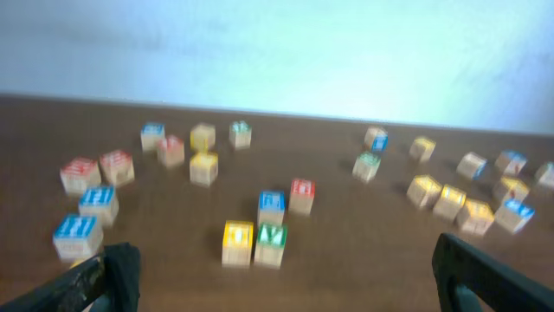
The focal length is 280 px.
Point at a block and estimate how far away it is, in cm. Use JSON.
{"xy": [239, 230], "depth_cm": 30.1}
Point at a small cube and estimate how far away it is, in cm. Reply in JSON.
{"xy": [99, 204], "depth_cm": 30.5}
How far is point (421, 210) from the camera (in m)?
0.420
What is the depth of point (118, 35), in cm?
52.2
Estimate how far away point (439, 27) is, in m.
0.571
